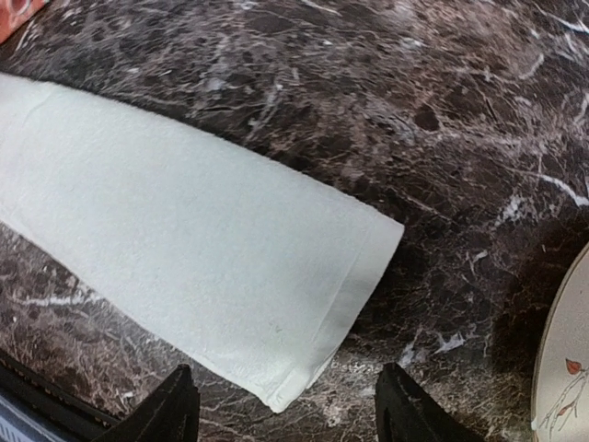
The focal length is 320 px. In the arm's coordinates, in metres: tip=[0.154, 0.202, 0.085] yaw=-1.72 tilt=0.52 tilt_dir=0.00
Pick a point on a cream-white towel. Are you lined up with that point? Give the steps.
Cream-white towel: at (250, 264)
Spot straight below the gripper: (298, 327)
Error right in the picture ≈ -0.027 m
Error up in the picture ≈ 0.034 m
Picture right, in the arm's axes = (cos(yaw), sin(yaw)) = (cos(-1.72), sin(-1.72)) = (-0.149, -0.989)
Picture up, in the arm's axes = (-sin(yaw), cos(yaw)) = (0.989, -0.149)
Move = error right × picture right + error up × picture up = -0.027 × (-0.149, -0.989) + 0.034 × (0.989, -0.149) = (0.038, 0.022) m
New position = tip + move = (0.154, 0.202) + (0.038, 0.022) = (0.192, 0.224) m
Length of the move = √(0.038² + 0.022²) = 0.044 m
Lined up (within 0.02 m)? 0.044 ≥ 0.02, so no
